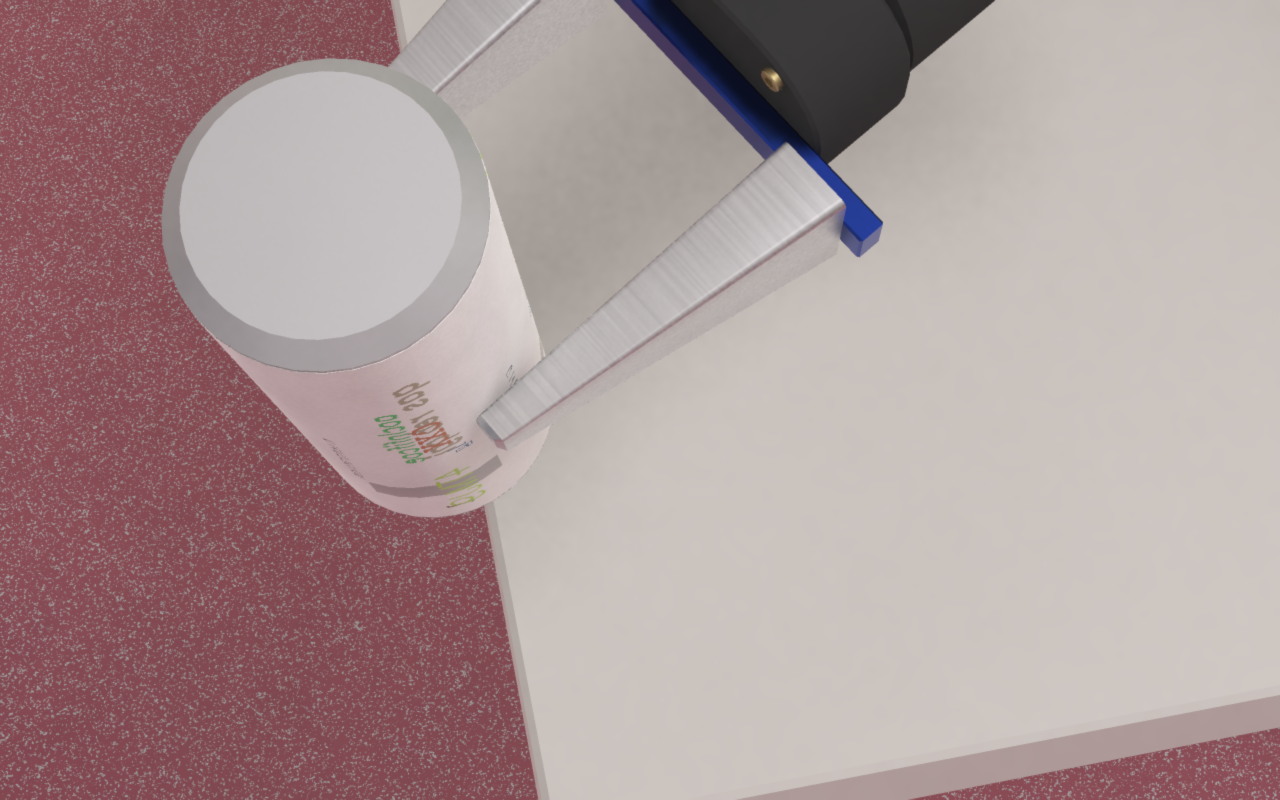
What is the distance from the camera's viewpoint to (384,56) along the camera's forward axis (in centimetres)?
172.3

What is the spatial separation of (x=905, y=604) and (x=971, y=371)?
83mm

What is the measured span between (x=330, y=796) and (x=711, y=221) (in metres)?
1.06

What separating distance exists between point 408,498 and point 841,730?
0.17 metres

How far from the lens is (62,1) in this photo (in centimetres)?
175.5

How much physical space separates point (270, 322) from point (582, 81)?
358mm

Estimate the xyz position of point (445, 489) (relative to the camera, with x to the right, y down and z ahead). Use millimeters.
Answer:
(-40, 18, 398)

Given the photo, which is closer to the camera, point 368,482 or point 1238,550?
point 368,482

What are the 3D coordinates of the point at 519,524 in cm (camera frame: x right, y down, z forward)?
(-3.5, 3.6, 55.2)

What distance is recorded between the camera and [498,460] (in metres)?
0.40

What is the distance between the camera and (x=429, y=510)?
1.363 feet

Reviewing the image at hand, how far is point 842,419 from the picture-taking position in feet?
1.88

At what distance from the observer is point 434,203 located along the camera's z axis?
0.30 meters

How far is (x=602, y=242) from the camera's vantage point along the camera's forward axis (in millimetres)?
607

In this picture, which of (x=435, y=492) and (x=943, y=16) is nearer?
(x=943, y=16)

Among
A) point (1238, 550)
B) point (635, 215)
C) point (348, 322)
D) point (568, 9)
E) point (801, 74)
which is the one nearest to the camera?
point (348, 322)

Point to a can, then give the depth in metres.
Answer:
(358, 276), 0.302 metres

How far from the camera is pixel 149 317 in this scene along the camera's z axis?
5.137 ft
